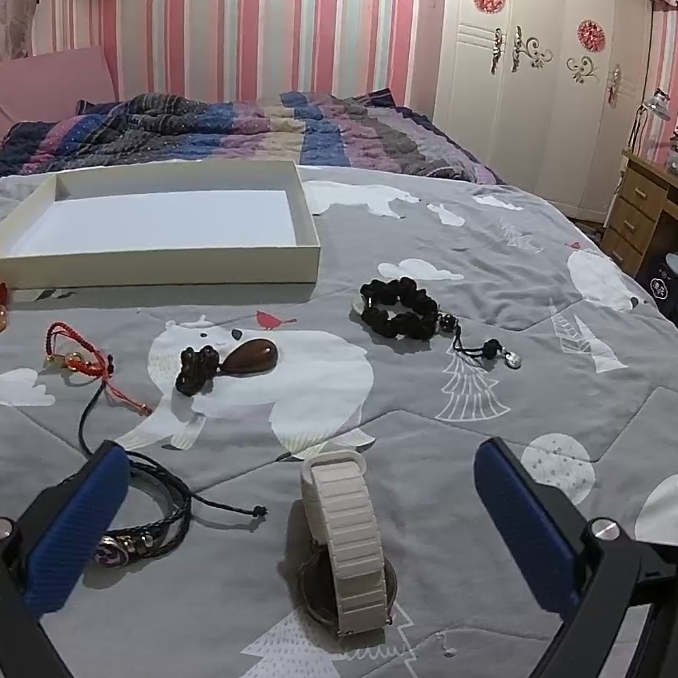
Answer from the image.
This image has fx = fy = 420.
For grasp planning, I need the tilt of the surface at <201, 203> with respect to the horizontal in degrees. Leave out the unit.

1

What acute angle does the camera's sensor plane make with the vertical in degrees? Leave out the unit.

40

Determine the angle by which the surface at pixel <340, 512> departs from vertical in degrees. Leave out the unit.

83

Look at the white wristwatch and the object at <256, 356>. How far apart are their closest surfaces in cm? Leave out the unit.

10

